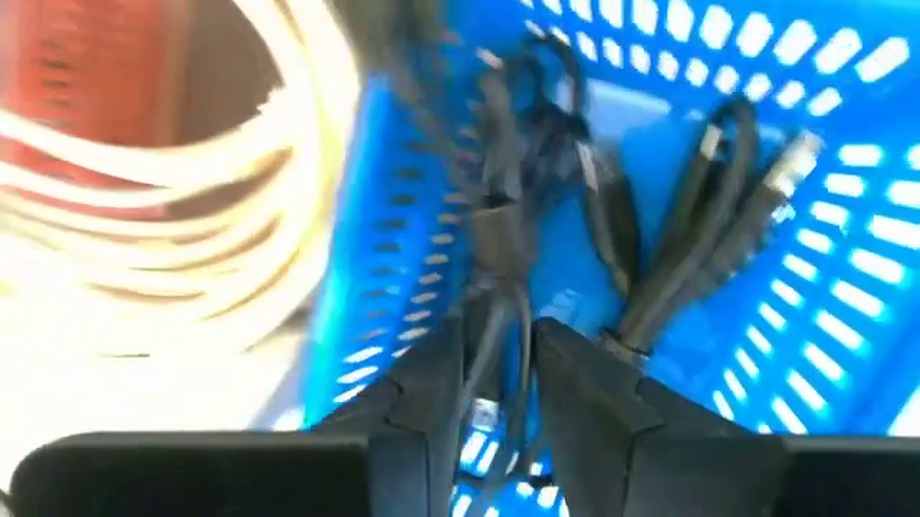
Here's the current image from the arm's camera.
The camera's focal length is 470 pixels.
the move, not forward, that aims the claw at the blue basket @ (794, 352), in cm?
right: 6.8 centimeters, then down: 0.3 centimeters

